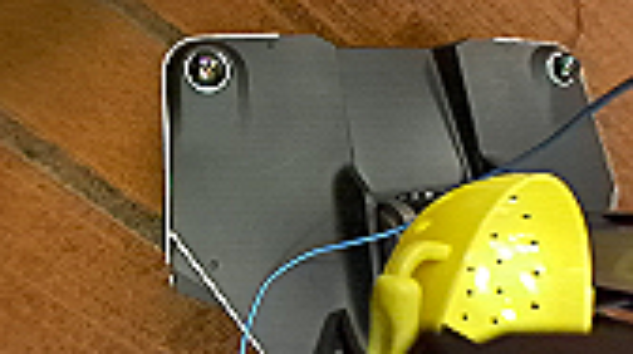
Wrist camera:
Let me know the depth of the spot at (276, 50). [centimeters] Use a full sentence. The distance from the camera to the spot at (276, 50) is 44.4 centimeters.
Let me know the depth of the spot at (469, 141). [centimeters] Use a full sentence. The distance from the camera to the spot at (469, 141) is 51.3 centimeters.
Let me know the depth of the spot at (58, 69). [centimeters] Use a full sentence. The distance from the camera to the spot at (58, 69) is 63.2 centimeters.
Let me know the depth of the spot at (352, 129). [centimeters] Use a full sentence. The distance from the camera to the spot at (352, 129) is 46.6 centimeters.
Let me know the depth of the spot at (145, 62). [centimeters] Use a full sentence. The distance from the camera to the spot at (145, 62) is 66.7 centimeters.
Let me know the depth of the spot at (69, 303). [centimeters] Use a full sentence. The distance from the camera to the spot at (69, 303) is 61.7 centimeters.
